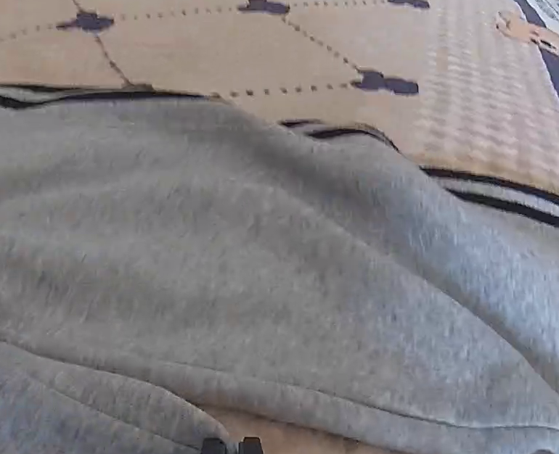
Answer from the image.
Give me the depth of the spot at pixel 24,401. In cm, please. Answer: Around 14.1 cm.
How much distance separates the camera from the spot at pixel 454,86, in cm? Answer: The spot at pixel 454,86 sits about 47.7 cm away.
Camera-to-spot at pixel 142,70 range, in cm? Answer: That's 43.6 cm.
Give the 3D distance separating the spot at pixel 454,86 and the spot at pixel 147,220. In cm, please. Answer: Looks like 33.9 cm.
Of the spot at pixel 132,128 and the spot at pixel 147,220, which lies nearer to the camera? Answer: Closer: the spot at pixel 147,220
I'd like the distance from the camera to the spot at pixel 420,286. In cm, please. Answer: Looks like 23.7 cm.
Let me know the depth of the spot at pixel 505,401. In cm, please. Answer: About 19.6 cm from the camera.
